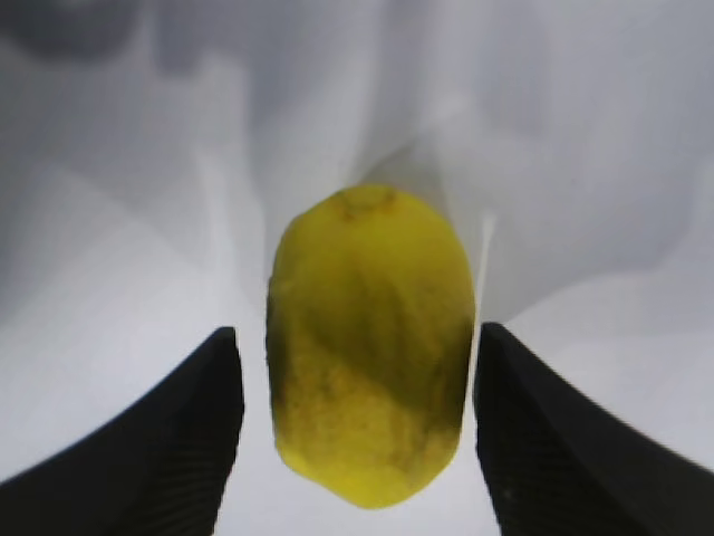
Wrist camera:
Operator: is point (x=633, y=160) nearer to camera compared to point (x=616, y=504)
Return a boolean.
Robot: False
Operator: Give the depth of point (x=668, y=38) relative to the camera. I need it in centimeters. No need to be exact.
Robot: Looks like 11 cm.
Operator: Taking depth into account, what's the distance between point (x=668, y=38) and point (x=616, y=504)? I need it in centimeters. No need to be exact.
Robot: About 10 cm, straight-line.
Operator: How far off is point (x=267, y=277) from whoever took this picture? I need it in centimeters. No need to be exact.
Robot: Its depth is about 15 cm.
